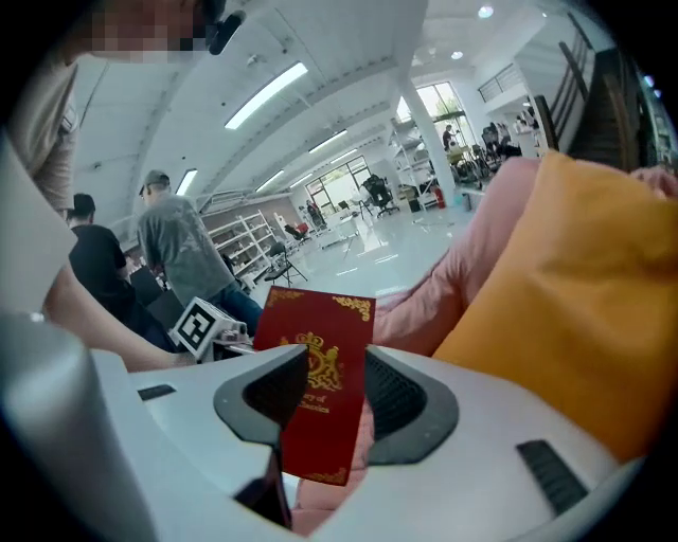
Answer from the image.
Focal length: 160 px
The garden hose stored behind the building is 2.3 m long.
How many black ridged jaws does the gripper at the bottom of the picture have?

Two jaws

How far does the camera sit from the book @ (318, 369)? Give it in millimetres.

202

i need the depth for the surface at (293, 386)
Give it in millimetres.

82

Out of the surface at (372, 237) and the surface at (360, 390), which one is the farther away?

surface at (372, 237)

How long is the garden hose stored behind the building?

The garden hose is 2.3 m long.

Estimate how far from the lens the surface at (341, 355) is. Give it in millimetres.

209

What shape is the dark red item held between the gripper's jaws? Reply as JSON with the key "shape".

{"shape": "rectangle"}

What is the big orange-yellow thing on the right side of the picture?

It looks like a soft cushion or pillow.

